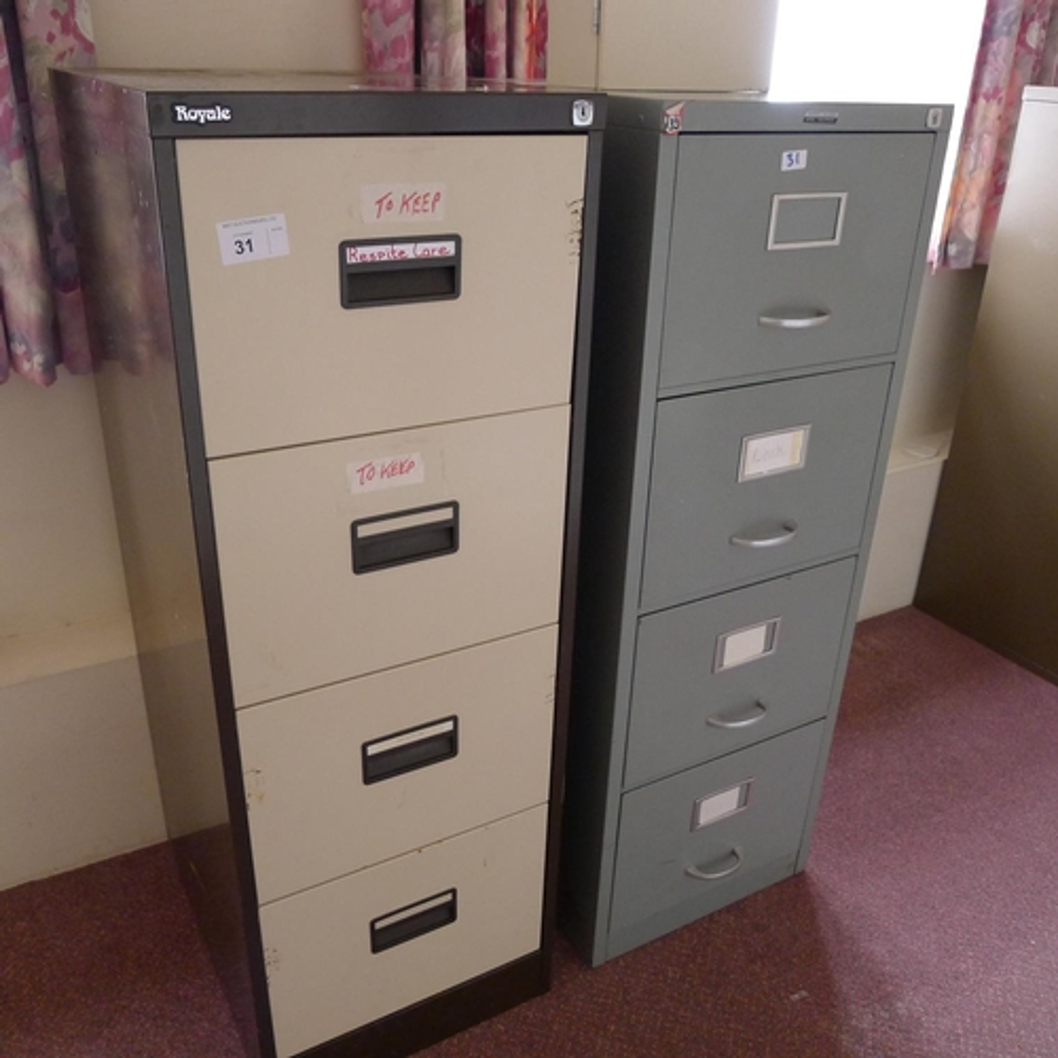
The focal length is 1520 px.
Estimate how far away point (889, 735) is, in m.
3.097
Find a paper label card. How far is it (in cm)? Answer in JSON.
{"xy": [252, 240], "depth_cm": 165.7}
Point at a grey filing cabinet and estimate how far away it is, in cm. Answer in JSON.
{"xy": [733, 483], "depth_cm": 213.3}
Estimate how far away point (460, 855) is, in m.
2.161
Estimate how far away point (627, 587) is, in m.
2.116
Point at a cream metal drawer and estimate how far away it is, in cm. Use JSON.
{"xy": [405, 293], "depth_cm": 177.2}
